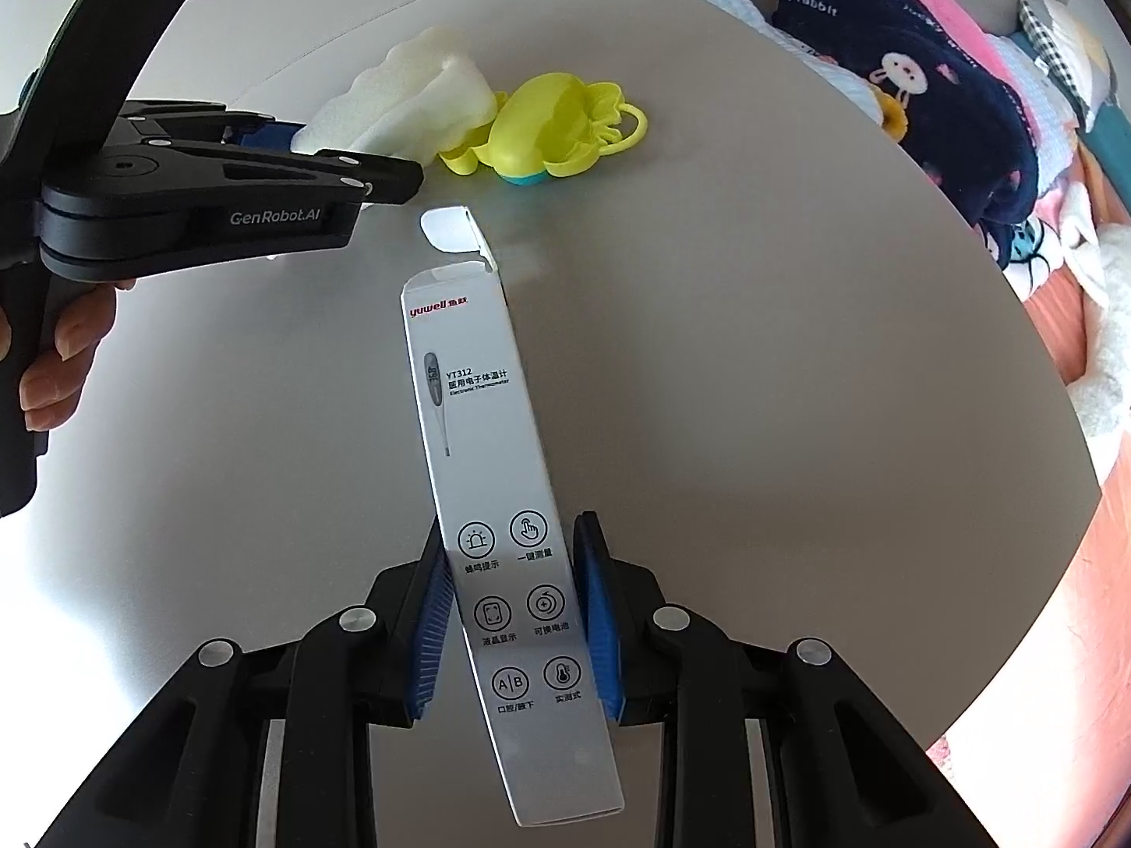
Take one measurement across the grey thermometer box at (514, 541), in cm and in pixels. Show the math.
Physical size ≈ 2.6 cm
Edges: (448, 557), (562, 531)
Size in the image = √((562 − 448)² + (557 − 531)²) = 117 px
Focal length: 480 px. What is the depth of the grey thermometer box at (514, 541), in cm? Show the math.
Distance = focal length × physical size / size in the image = 480 × 2.6 / 117 = 10.7 cm
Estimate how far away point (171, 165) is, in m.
0.08
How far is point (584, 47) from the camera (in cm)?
19.6
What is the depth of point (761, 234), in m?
0.15
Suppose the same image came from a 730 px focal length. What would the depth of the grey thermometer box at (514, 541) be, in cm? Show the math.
Distance = focal length × physical size / size in the image = 730 × 2.6 / 117 = 16.2 cm
